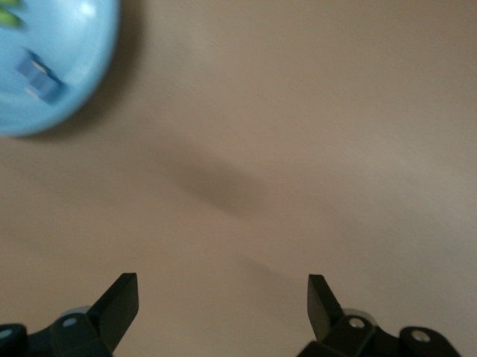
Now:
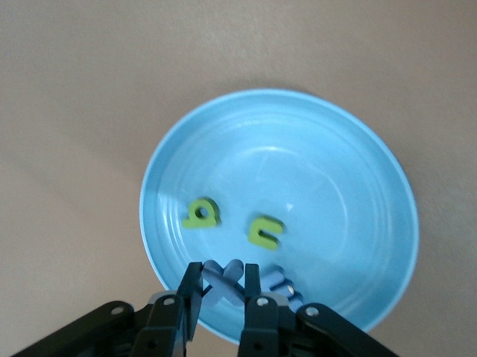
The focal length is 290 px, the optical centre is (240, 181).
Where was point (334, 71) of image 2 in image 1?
out of view
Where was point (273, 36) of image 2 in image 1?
out of view
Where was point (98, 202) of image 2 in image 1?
out of view
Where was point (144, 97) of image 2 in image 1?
out of view
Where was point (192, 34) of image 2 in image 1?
out of view
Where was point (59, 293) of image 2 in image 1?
out of view
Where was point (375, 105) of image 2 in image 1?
out of view
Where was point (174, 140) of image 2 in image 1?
out of view
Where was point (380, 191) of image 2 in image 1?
out of view
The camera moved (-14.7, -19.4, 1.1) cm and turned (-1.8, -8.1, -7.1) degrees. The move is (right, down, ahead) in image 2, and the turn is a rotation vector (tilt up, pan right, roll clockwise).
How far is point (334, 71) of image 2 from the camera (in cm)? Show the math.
Match in image 1: out of view, so can't triangulate
Estimated depth ≈ 19.6 cm
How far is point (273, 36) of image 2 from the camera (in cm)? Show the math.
Match in image 1: out of view, so can't triangulate
Estimated depth ≈ 20.0 cm
